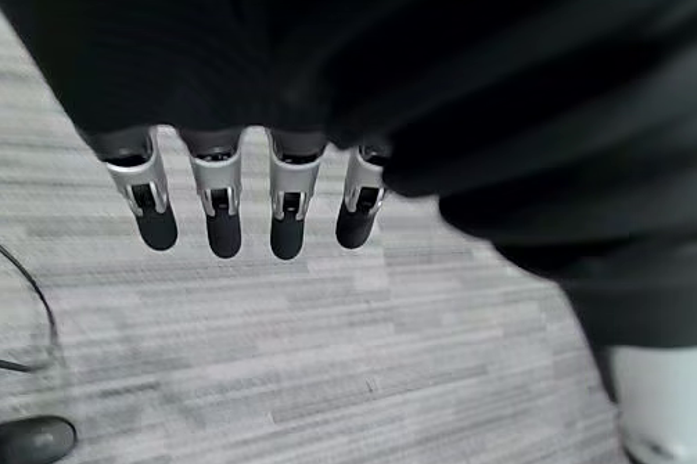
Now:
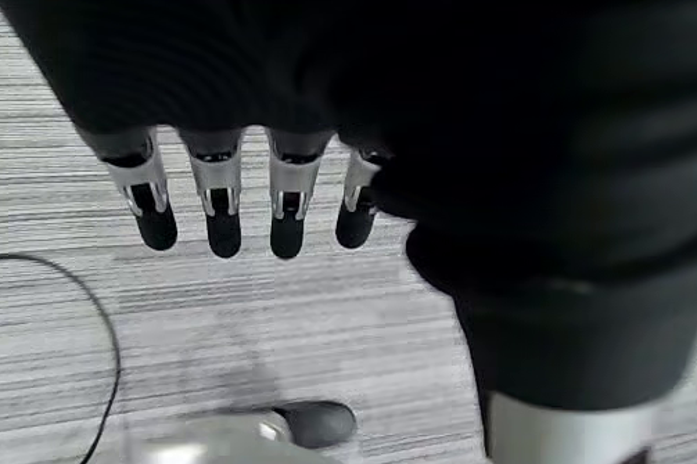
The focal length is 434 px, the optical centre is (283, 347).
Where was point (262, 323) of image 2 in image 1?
[190, 309]
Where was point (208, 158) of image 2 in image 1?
on the gripper
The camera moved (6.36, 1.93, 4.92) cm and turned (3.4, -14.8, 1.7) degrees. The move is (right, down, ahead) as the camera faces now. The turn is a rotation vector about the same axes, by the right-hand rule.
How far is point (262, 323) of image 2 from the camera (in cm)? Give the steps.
Same point in image 1: (190, 309)
Lens distortion: small
Corrected for the turn = (190, 309) rotated by (-3.4, 14.8, -1.7) degrees = (303, 337)
Disparity in x = 303 - 262 = 41 px
Pixels from centre = 303 - 283 = 20 px
Depth = (focal length * move right - pixels from centre * move ahead) / disparity = (434 * 6.36 - 20 * 4.92) / 41 = (2760.24 - 98.4) / 41 = 2661.84 / 41 = 64.9 cm
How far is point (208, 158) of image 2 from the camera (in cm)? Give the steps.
Same point in image 1: it moves with the camera, so can't triangulate
Depth ≈ 12.5 cm
